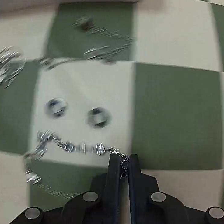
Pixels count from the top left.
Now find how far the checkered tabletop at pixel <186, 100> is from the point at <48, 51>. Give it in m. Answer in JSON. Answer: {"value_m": 0.121}
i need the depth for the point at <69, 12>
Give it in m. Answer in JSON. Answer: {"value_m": 0.156}
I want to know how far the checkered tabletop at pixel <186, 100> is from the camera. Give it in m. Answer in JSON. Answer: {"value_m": 0.135}
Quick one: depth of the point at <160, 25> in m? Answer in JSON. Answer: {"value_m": 0.148}
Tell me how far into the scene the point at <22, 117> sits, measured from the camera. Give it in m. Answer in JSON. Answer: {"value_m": 0.142}
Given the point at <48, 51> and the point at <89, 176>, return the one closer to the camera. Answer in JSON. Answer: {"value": "point at <89, 176>"}
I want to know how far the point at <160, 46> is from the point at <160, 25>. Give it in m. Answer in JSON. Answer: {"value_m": 0.023}
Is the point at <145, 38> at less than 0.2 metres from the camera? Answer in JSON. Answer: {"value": true}
